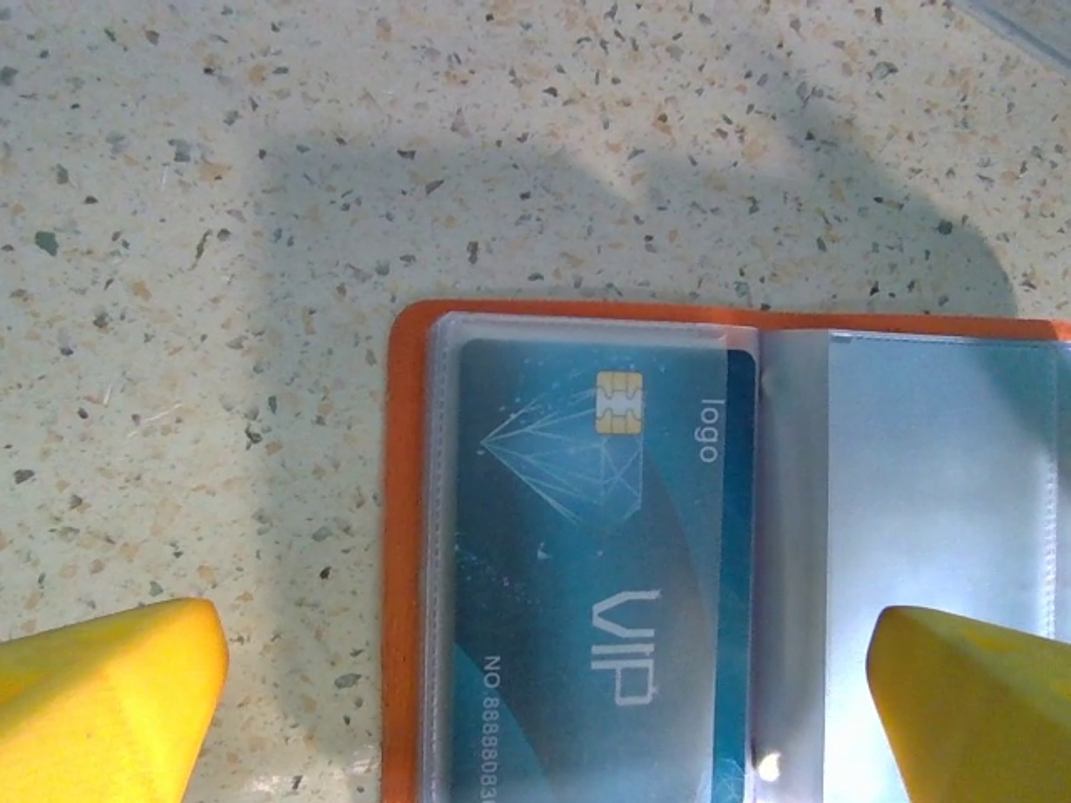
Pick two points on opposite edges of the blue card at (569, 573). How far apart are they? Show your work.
Actual span: about 5.4 cm
Edges: (454, 570), (750, 579)
Apparent span = sqrt((750 - 454)^2 + (579 - 570)^2) = 296 px
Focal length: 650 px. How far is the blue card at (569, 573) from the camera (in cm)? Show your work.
Depth = focal length * actual span / apparent span = 650 * 5.4 / 296 = 11.9 cm
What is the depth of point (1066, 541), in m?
0.134
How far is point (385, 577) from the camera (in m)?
0.119
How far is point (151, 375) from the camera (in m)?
0.113
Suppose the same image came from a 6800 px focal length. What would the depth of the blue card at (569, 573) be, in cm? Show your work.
Depth = focal length * actual span / apparent span = 6800 * 5.4 / 296 = 124.1 cm
